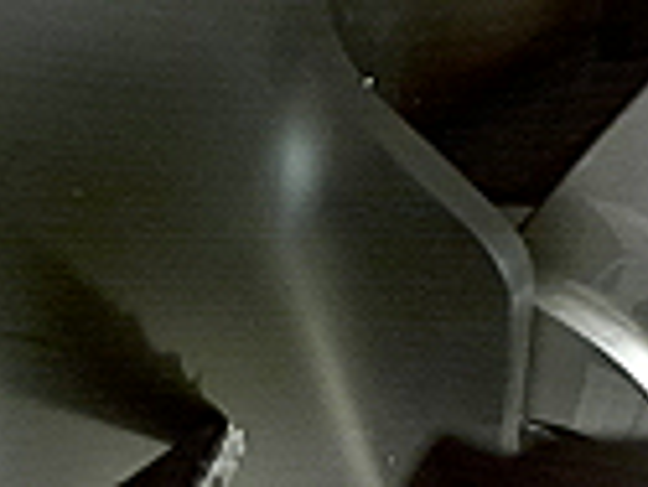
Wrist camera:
Give me the range from the camera to pixel (215,194).
Options: 229 mm | 110 mm | 480 mm
110 mm
Say which is more distant from the camera: pixel (453,334) or pixel (526,158).
Options: pixel (526,158) | pixel (453,334)
pixel (526,158)
Which one's nearer, pixel (64,69) or pixel (127,375)?
Options: pixel (64,69) | pixel (127,375)
pixel (64,69)
Is it pixel (375,75) or pixel (189,54) that's farther from the camera?
Options: pixel (189,54) | pixel (375,75)
pixel (375,75)
So how far is pixel (189,54) from pixel (375,75)?
Options: 43 mm | 85 mm
85 mm
